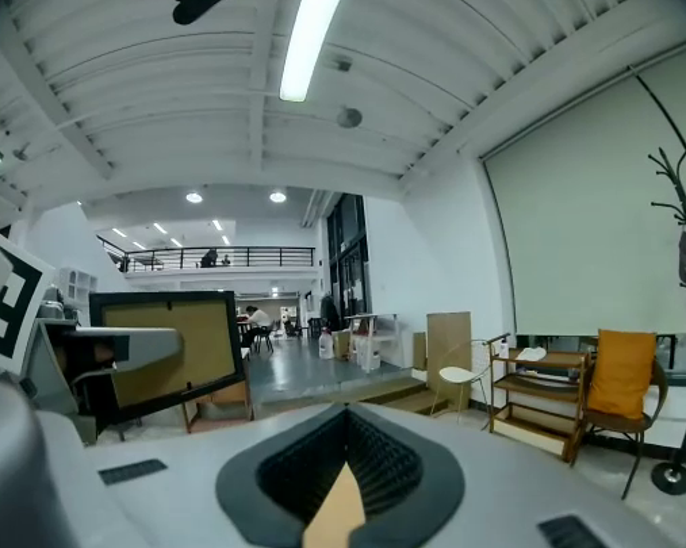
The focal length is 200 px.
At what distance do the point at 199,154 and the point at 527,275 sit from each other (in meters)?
3.59

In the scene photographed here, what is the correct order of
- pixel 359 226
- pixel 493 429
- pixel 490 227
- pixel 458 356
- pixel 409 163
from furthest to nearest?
pixel 359 226 > pixel 409 163 > pixel 458 356 > pixel 490 227 > pixel 493 429

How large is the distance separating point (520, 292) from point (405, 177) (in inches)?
81.89

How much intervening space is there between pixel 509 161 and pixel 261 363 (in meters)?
4.52

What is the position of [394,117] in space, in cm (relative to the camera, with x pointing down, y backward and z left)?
(-161.2, -182.6, -50.9)

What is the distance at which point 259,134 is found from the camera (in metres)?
1.70

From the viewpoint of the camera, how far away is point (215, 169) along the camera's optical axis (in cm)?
202.6

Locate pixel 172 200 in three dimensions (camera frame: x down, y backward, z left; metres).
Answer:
(-2.675, -5.789, 5.817)

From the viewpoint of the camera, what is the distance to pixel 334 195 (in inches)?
253.71

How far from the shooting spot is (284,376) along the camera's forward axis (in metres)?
2.48

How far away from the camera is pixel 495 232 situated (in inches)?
66.32

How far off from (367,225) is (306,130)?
235.6 centimetres

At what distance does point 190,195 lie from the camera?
5.70 metres

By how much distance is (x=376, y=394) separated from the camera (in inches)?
75.12

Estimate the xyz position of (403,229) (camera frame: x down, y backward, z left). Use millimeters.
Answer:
(-667, -2939, -889)

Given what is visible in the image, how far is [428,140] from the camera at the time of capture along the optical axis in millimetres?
2112

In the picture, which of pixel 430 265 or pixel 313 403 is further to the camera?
pixel 430 265

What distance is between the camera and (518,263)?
5.094 ft

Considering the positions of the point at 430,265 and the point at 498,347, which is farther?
the point at 430,265

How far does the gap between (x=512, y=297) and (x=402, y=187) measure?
203.5 cm

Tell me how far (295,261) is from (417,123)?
5972 millimetres

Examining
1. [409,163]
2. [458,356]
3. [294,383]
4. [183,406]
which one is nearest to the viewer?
[183,406]

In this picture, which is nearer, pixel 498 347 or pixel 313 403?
pixel 498 347
